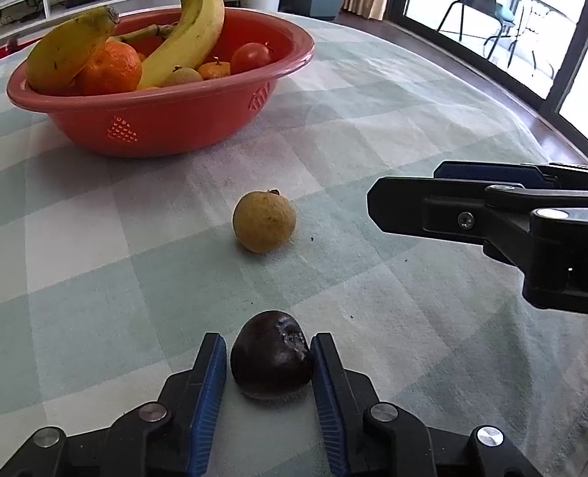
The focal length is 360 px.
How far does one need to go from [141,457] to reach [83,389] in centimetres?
6.9

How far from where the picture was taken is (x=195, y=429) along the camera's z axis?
7.1cm

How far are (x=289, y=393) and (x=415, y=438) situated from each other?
0.167 feet

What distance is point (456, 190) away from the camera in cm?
10.2

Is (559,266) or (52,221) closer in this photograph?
(559,266)

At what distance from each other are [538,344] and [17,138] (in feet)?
1.15

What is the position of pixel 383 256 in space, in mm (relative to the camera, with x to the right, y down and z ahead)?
(43, 9, 167)

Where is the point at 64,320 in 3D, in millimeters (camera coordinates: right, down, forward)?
(-93, 33, 122)

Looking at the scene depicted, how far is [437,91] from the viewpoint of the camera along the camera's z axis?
314 millimetres

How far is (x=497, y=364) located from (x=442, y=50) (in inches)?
97.58

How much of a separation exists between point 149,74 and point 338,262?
0.530 feet

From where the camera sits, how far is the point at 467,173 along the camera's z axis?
0.14 meters

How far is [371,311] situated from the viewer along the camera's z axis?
0.15 metres

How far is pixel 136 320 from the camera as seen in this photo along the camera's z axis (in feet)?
0.42

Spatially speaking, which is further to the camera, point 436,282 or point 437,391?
point 436,282

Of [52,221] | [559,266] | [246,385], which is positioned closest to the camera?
[559,266]

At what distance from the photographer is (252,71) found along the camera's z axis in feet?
0.49

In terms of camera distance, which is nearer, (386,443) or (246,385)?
(386,443)

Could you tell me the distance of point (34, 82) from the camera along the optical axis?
0.13m

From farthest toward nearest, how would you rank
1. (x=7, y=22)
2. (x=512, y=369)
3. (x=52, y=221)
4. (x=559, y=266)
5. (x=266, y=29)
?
(x=7, y=22)
(x=266, y=29)
(x=52, y=221)
(x=512, y=369)
(x=559, y=266)

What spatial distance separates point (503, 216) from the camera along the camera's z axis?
0.08 m

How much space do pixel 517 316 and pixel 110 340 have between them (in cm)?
18.7

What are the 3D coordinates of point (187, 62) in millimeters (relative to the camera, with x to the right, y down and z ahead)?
(-68, -118, 208)
